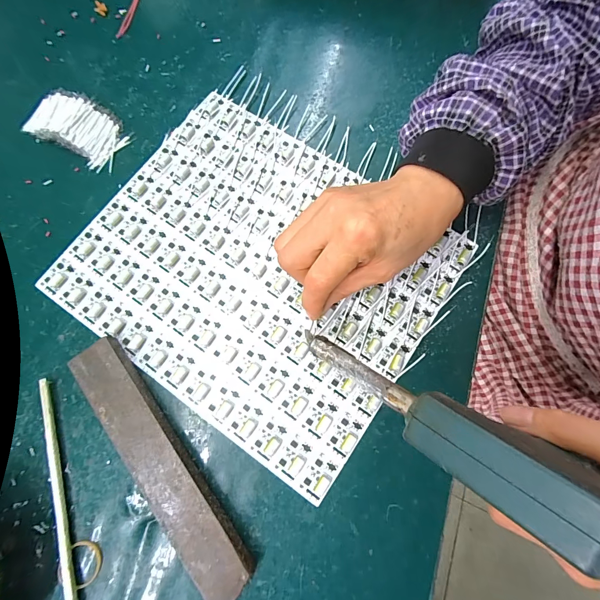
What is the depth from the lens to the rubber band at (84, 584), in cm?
22.5
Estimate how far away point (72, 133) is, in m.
0.299
